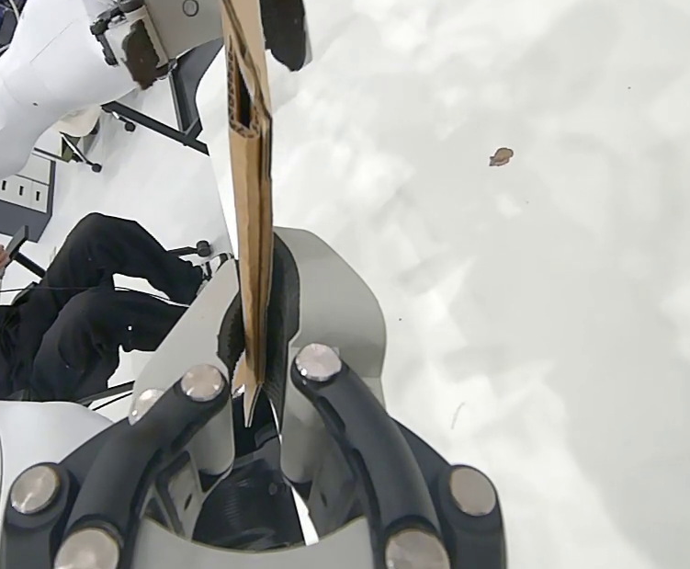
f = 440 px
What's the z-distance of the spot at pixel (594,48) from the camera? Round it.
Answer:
roughly 26cm
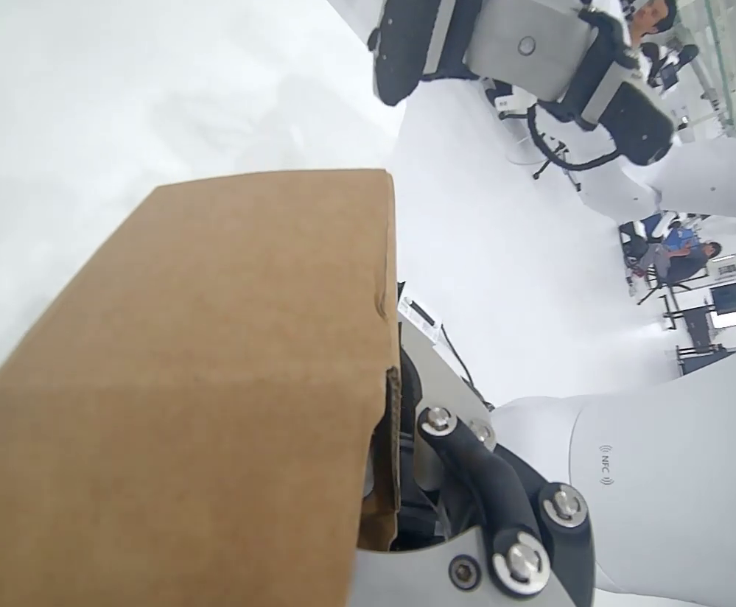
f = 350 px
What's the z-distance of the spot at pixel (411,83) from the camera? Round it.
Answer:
roughly 18cm
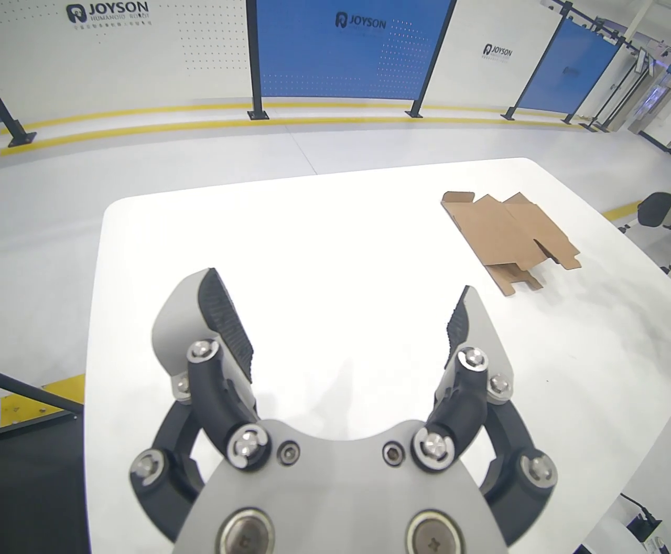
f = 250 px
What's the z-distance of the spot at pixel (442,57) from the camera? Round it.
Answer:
roughly 200cm
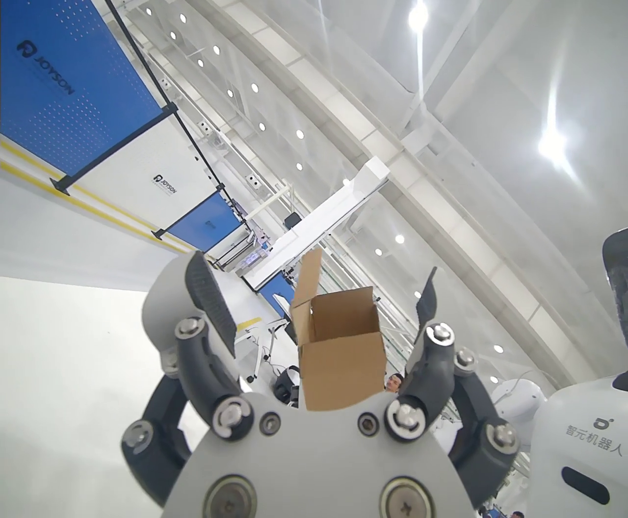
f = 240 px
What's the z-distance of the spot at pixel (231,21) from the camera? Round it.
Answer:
roughly 483cm
